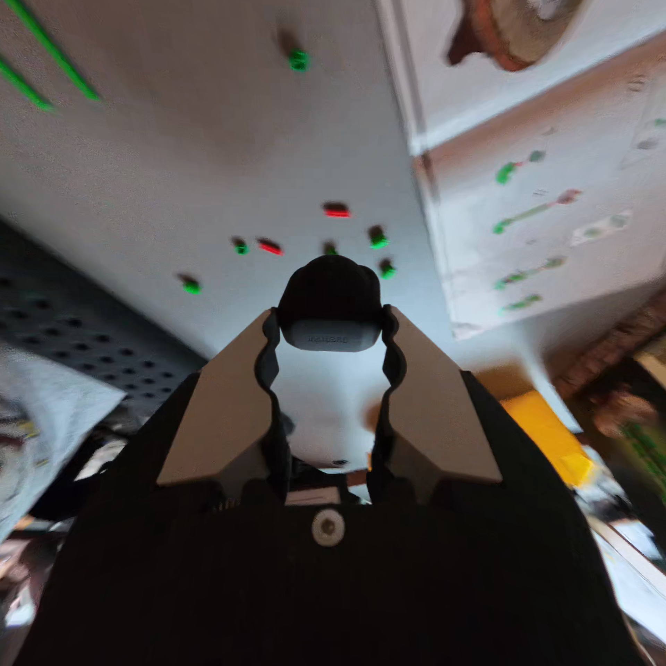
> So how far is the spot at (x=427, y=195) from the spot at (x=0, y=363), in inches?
around 14.7 inches
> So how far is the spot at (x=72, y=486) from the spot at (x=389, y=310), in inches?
around 81.1 inches
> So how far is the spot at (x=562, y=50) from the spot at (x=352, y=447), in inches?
around 21.5 inches
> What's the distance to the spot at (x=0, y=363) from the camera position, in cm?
around 24.4 centimetres
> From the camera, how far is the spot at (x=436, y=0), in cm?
around 11.4 centimetres
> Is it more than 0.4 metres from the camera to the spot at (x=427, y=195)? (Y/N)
N
